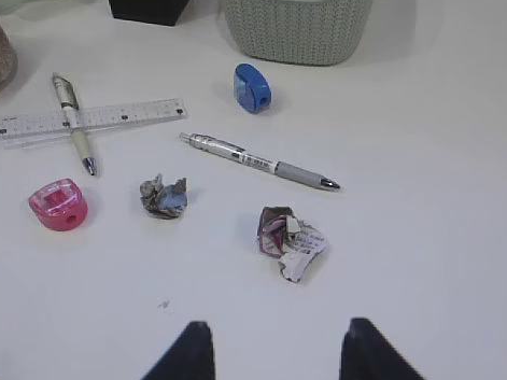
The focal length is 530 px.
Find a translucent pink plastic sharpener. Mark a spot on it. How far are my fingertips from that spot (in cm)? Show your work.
Where the fingertips would meet: at (274, 334), depth ≈ 12.1 cm
Translucent pink plastic sharpener: at (58, 203), depth ≈ 40.9 cm
Forward = object depth − fingertip depth = 40.9 − 12.1 = 28.8 cm
Right of the fingertips ≈ -17.0 cm
Down from the fingertips ≈ -4.1 cm
Distance = √(forward² + right² + down²) = √(28.8² + (-17.0)² + (-4.1)²) = 33.7 cm
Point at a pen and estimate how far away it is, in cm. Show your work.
Pixel: (205, 142)
Opposite edges: (181, 134), (338, 189)
Size in the image = √((338 − 181)² + (189 − 134)²) = 166 px
True size ≈ 15.0 cm
Depth = focal length × true size / size in the image = 530 × 15.0 / 166 = 47.9 cm
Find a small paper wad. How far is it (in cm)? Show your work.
Pixel: (289, 239)
Opposite edges: (259, 220), (311, 262)
Size in the image = √((311 − 259)² + (262 − 220)²) = 67 px
True size ≈ 4.9 cm
Depth = focal length × true size / size in the image = 530 × 4.9 / 67 = 38.8 cm
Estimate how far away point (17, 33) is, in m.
0.57
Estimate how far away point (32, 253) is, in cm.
39.9
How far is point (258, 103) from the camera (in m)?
0.48
